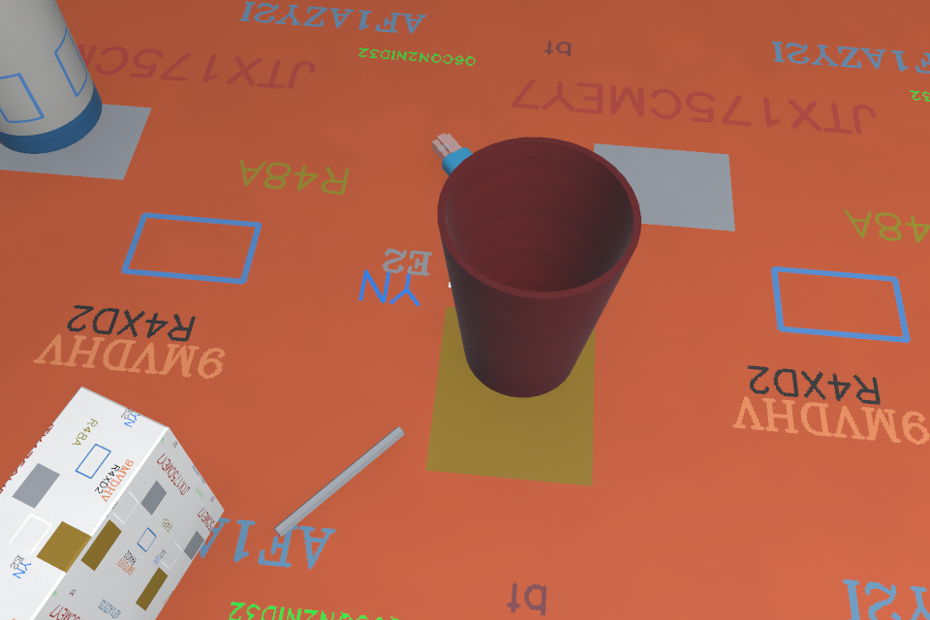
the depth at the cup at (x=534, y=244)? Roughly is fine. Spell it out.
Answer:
four hundred seven millimetres
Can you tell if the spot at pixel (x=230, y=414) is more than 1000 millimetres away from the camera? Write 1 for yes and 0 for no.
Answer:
0
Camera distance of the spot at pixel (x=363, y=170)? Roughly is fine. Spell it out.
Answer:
four hundred eighty-nine millimetres
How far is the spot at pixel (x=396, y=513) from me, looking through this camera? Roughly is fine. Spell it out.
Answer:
three hundred eighty-five millimetres
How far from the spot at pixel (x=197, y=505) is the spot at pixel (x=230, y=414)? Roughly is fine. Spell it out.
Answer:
sixty-two millimetres
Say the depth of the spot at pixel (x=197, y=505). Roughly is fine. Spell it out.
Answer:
three hundred fifty-five millimetres
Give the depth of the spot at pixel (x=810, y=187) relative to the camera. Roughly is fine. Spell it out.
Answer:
four hundred eighty-seven millimetres
